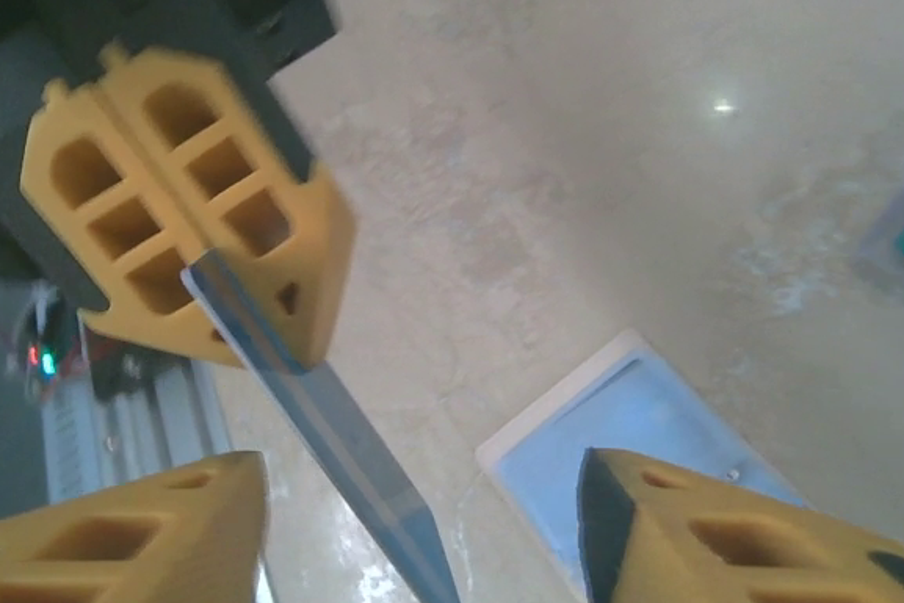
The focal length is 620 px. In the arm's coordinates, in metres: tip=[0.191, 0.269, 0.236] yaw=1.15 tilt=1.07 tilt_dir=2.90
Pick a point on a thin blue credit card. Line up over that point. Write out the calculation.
Thin blue credit card: pixel (325, 425)
Where the gripper would land: (586, 595)
Gap right in the image ≈ -0.022 m
Gap up in the image ≈ 0.012 m
Image right, in the arm's axes = (cos(yaw), sin(yaw)) = (cos(1.15), sin(1.15)) = (0.408, 0.913)
Image up, in the arm's axes = (-sin(yaw), cos(yaw)) = (-0.913, 0.408)
Move = gap right × image right + gap up × image up = -0.022 × (0.408, 0.913) + 0.012 × (-0.913, 0.408) = (-0.020, -0.015) m
Target = tip + move = (0.191, 0.269) + (-0.020, -0.015) = (0.171, 0.254) m
Length of the move = √((-0.020)² + (-0.015)²) = 0.025 m
Lined up already (within 0.02 m)? 0.025 ≥ 0.02, so no
